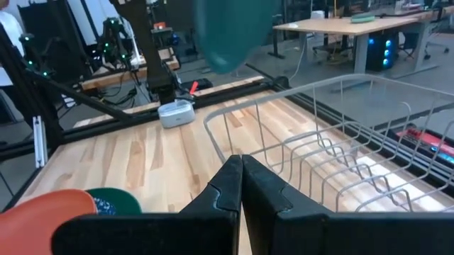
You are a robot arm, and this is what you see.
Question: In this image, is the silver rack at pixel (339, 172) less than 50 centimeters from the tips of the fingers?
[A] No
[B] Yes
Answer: B

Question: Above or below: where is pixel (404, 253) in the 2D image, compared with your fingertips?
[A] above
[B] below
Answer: B

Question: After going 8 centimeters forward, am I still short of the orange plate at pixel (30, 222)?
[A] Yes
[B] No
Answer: A

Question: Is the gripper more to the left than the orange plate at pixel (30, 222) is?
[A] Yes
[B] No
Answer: B

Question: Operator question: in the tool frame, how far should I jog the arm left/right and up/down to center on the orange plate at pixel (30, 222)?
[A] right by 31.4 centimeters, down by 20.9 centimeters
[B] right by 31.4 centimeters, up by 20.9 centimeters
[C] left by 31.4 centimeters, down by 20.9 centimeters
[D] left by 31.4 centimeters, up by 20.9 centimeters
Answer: C

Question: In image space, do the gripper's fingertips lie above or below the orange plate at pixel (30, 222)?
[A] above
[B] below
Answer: A

